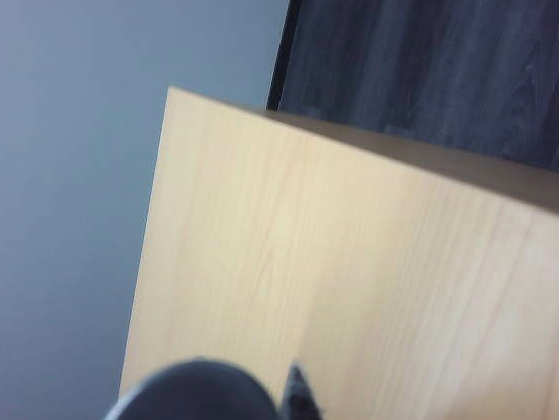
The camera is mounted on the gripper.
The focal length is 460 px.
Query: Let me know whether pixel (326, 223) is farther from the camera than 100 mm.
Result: Yes
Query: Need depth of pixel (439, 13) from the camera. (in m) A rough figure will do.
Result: Around 1.21 m.
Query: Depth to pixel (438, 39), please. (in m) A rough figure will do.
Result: Its depth is about 1.21 m.
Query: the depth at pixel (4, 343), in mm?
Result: I'd say 1565 mm.
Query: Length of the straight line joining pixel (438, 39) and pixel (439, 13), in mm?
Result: They're about 72 mm apart.
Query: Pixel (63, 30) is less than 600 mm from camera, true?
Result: No
